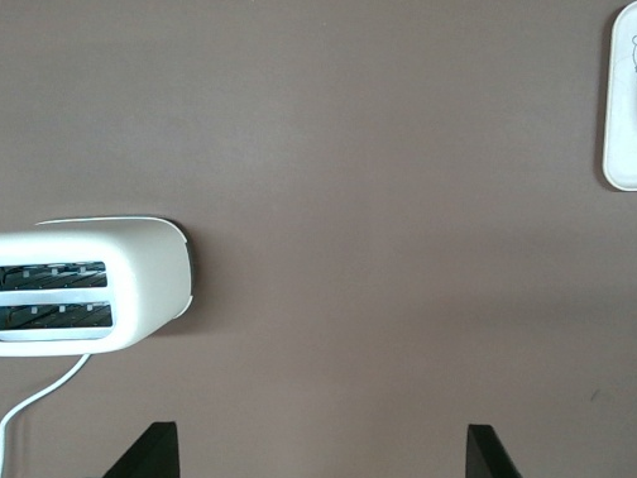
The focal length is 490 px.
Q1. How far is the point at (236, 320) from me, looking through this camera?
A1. 65.7 cm

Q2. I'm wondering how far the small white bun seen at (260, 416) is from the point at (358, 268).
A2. I'd need a view that shows the small white bun, and this one doesn't.

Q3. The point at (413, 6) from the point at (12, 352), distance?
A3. 59.2 cm

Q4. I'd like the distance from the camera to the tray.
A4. 58.4 cm

